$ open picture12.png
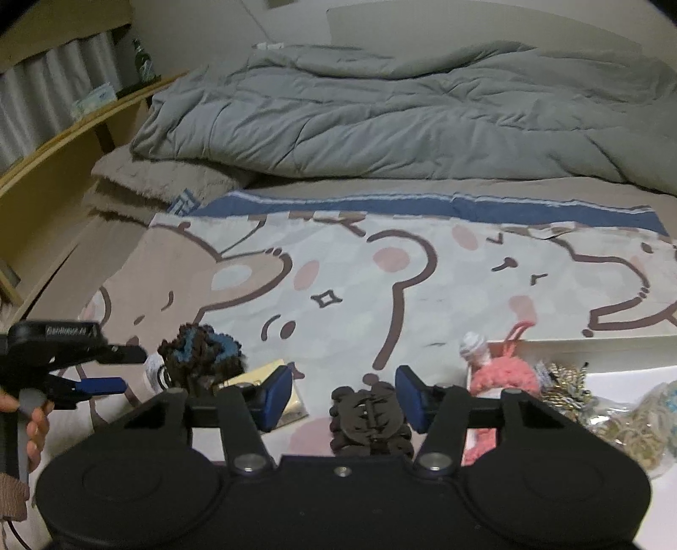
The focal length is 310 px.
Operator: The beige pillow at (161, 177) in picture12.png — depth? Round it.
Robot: 57 centimetres.
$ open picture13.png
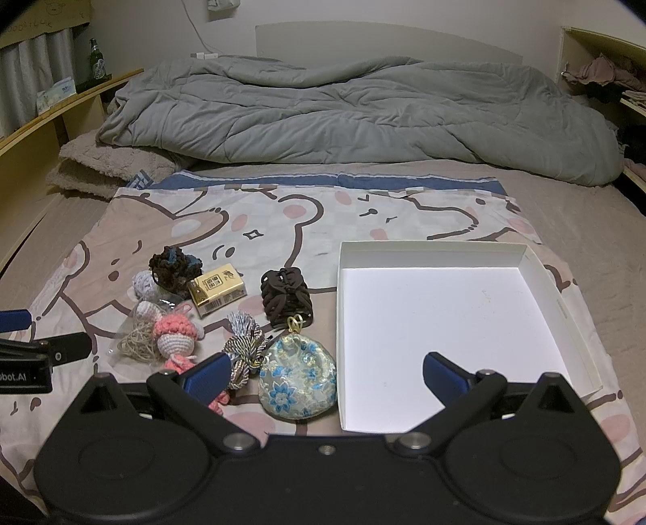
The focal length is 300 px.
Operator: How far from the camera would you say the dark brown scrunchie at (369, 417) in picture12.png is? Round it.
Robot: 21 centimetres.
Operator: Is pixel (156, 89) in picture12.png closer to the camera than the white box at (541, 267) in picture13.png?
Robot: No.
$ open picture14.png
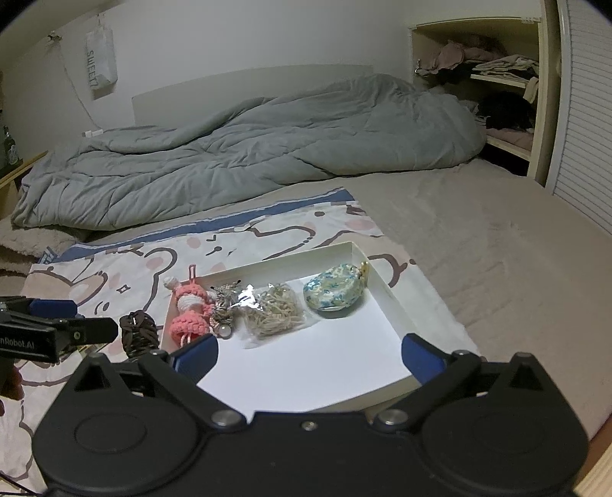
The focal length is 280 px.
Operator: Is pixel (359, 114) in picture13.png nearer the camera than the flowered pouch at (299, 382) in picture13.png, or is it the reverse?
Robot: The flowered pouch at (299, 382) in picture13.png.
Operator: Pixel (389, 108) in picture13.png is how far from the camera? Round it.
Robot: 75 centimetres.
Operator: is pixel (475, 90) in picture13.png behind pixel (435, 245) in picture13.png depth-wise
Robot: Yes.
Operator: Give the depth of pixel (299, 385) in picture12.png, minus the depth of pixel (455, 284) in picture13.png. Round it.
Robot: -14 centimetres.
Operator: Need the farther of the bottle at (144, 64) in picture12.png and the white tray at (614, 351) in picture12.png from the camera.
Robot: The bottle.
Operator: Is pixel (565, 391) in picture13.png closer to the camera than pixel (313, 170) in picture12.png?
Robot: Yes.
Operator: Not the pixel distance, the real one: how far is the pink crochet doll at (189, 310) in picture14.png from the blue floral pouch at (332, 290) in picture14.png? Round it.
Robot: 21 centimetres.
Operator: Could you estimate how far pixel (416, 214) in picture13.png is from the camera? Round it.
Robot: 55 centimetres.
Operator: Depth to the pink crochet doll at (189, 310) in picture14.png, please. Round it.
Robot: 39 centimetres.
